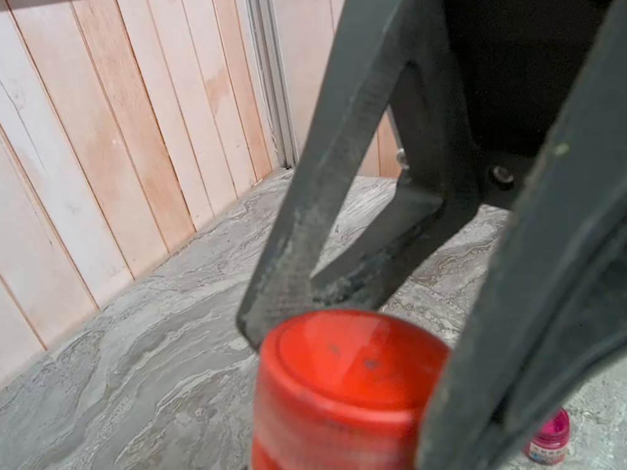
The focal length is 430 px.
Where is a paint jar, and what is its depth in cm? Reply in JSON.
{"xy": [541, 453], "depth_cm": 31.2}
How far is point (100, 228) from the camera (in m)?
0.552
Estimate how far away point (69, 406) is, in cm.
42.3
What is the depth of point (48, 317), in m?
0.508
